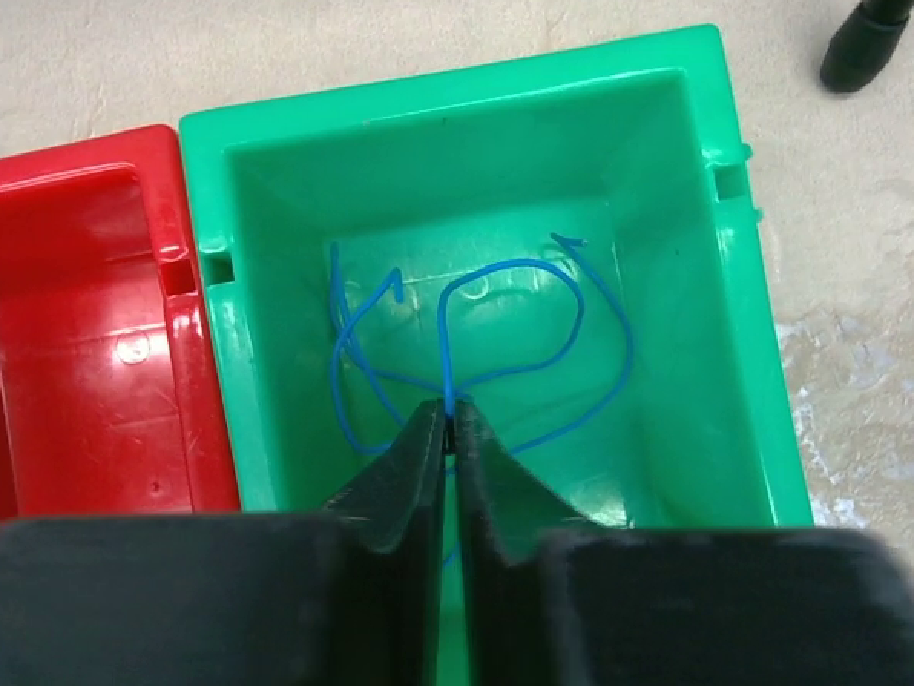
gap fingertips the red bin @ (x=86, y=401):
141 mm
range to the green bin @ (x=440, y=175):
166 mm
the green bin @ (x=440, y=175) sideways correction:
3 mm left
